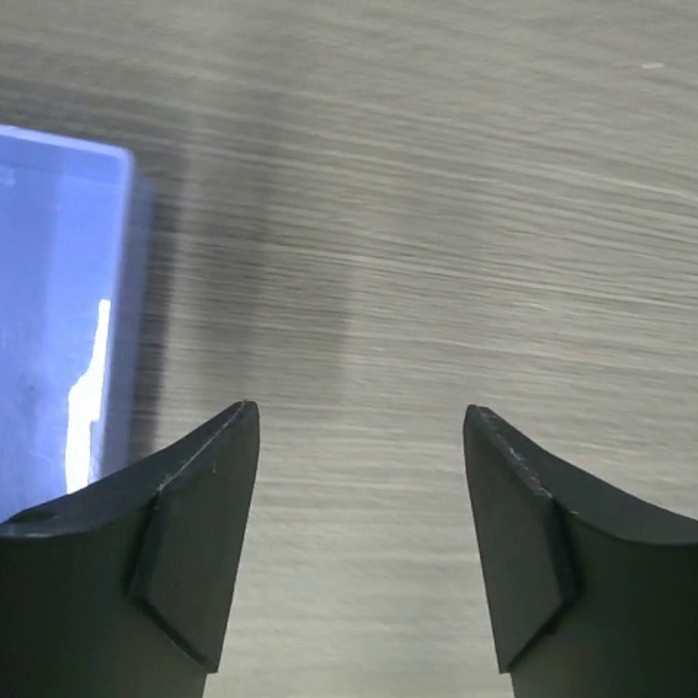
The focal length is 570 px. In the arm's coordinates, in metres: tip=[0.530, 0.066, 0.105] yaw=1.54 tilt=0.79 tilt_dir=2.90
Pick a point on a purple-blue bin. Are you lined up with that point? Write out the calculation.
Purple-blue bin: pixel (25, 224)
Going straight down, the gripper lands at: (319, 369)
Gap right in the image ≈ -0.105 m
Gap up in the image ≈ 0.055 m
Image right, in the arm's axes = (cos(yaw), sin(yaw)) = (cos(1.54), sin(1.54)) = (0.031, 1.000)
Image up, in the arm's axes = (-sin(yaw), cos(yaw)) = (-1.000, 0.031)
Move = gap right × image right + gap up × image up = -0.105 × (0.031, 1.000) + 0.055 × (-1.000, 0.031) = (-0.058, -0.103) m
New position = tip + move = (0.530, 0.066) + (-0.058, -0.103) = (0.472, -0.037) m
Length of the move = √((-0.058)² + (-0.103)²) = 0.118 m
Lined up (within 0.02 m)? 0.118 ≥ 0.02, so no
